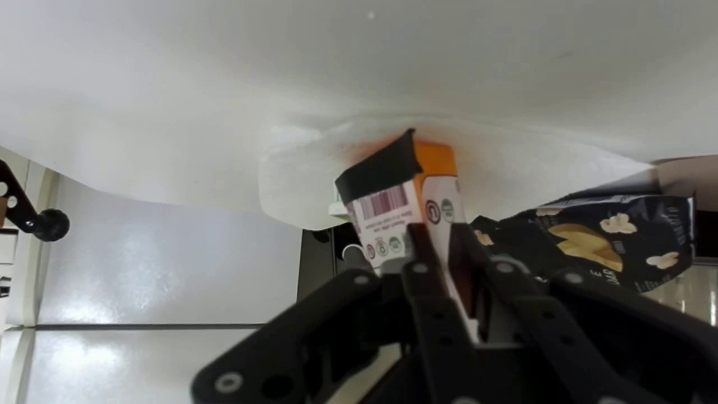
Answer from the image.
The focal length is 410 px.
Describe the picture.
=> A black robotic gripper works close to a large white surface, with packaged goods near its fingers and pale panels to the left.
Which is at less depth: the point @ column 292, row 185 or the packet @ column 387, row 214?
=> packet
From where this photo was taken, how far away is the spot at pixel column 516, row 189? Report lengths in centimetres. Just the number.
=> 25.5
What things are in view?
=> A black gripper, a white, orange and black package with a barcode, a black bag with popcorn pictures, a large white surface and pale grey panels are in view.
Which of these two is further from the camera: the spot at pixel column 303, row 349, the spot at pixel column 621, row 203?
=> spot at pixel column 621, row 203
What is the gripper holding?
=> It appears to be holding a white, orange and black package with a barcode.
Looking at this photo, is the spot at pixel column 393, row 296 farther from the camera than the spot at pixel column 454, row 280? Reply YES or NO.
=> NO
